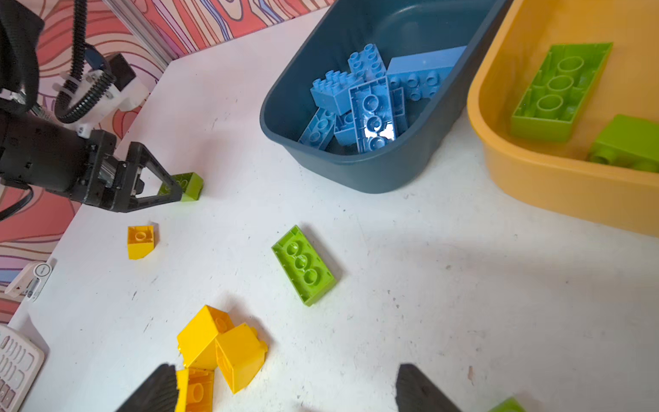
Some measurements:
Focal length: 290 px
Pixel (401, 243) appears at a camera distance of 9.3in.
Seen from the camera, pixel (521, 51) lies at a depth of 9.3in.
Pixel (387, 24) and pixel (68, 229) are 25.3in apart.
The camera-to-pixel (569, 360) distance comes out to 6.8in.
